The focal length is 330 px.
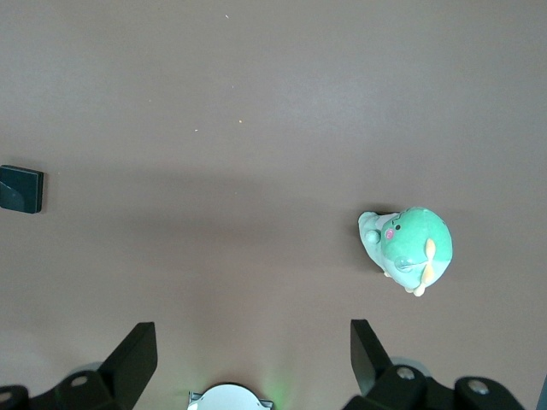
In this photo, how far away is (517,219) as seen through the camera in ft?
2.07

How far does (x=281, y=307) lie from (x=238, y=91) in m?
0.43

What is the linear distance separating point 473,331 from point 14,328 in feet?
3.22

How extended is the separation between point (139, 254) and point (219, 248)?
16.4 cm

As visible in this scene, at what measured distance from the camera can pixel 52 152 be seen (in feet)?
2.06

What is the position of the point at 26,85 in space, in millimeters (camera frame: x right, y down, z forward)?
(-457, -222, 603)

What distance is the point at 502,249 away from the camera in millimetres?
645

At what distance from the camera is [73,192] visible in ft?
2.11

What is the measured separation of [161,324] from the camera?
70.1cm

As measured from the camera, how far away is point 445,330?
0.69 metres

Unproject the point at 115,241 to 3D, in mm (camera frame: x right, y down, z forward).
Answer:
(-322, 71, 664)

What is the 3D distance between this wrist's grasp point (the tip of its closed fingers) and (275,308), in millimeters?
544

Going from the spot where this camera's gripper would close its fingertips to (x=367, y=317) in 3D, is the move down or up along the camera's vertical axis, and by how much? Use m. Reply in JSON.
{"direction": "down", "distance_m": 0.171}

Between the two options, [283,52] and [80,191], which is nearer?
[283,52]

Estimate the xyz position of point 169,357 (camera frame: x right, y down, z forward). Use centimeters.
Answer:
(-23.2, 33.1, 71.9)

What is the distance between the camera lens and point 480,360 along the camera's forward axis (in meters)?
0.70

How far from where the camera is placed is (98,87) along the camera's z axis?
23.61 inches

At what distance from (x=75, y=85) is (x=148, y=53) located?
0.491ft

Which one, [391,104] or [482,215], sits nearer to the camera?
[391,104]

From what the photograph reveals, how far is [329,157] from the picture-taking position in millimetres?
616

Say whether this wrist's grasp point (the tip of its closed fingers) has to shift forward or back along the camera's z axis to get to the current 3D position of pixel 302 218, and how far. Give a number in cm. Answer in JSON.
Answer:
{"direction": "forward", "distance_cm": 47.9}

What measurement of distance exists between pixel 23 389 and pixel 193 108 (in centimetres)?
56.2

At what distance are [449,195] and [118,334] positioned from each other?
2.427ft

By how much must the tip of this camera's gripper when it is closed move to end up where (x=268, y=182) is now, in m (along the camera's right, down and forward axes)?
(-0.002, -0.105, 0.466)

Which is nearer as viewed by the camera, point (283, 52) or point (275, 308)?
point (283, 52)
